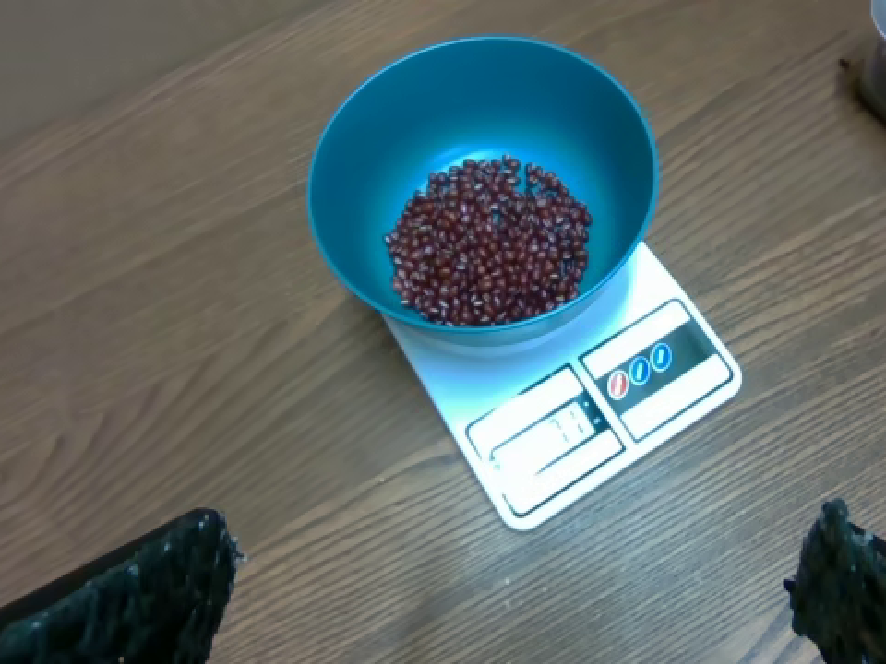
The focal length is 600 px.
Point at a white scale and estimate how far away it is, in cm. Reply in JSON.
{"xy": [562, 404], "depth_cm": 32.5}
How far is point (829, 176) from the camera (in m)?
0.390
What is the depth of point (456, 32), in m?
0.461
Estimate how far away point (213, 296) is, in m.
0.388
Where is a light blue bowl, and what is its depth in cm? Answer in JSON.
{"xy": [482, 98], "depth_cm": 34.1}
